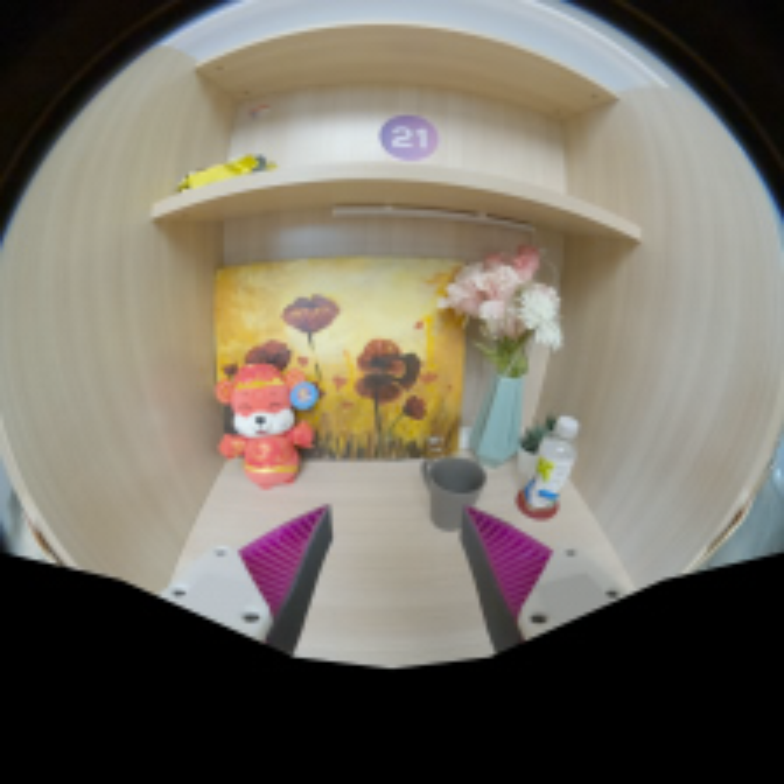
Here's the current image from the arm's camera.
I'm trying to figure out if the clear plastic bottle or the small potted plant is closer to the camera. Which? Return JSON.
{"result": "clear plastic bottle"}
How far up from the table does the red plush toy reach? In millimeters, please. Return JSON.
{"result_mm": 215}
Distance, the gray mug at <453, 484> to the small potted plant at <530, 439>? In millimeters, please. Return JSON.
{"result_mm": 204}
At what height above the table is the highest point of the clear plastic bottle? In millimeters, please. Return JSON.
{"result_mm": 175}
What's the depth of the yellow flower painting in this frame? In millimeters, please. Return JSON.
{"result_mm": 560}
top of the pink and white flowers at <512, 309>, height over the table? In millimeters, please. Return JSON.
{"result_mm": 417}
